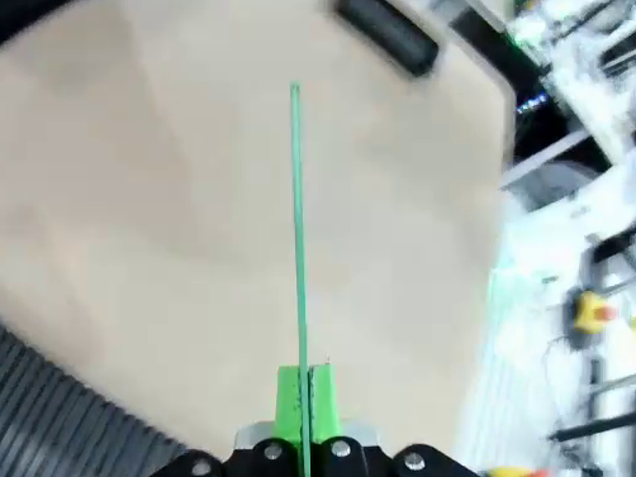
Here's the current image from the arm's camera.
1. At what distance from the camera does the point at x=582, y=211 appear? Answer in a sentence.
From the lens, the point at x=582, y=211 is about 77 centimetres away.
2. The point at x=146, y=6 and the point at x=289, y=322: distance? Answer in a sentence.
The point at x=146, y=6 and the point at x=289, y=322 sit about 37 centimetres from each other.
3. is the point at x=180, y=184 further away than 29 centimetres from cam
yes
4. depth of the point at x=198, y=414
Answer in a sentence.
In this image, the depth of the point at x=198, y=414 is roughly 30 centimetres.
5. distance from camera to the point at x=110, y=68? Answer in a sentence.
From the viewpoint of this photo, the point at x=110, y=68 is 38 centimetres away.
6. what is distance of the point at x=146, y=6 to the camera
Answer in a sentence.
From where the picture was taken, the point at x=146, y=6 is about 44 centimetres away.
